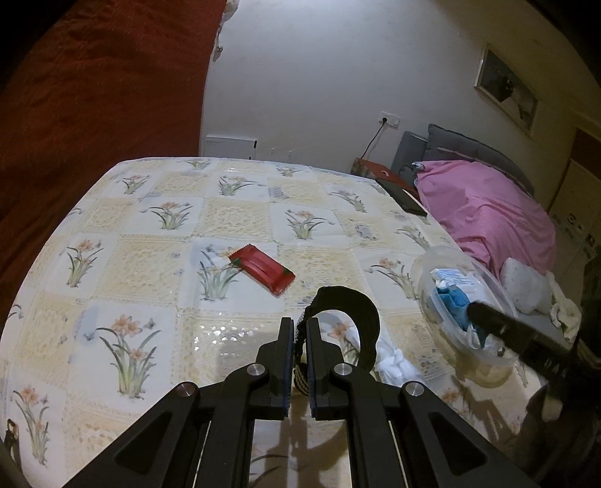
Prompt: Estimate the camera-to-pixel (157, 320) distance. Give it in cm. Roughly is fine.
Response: 18

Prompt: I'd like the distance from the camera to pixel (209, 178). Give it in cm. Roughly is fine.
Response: 38

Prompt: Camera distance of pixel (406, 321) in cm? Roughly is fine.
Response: 25

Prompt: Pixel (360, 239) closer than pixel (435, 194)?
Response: yes

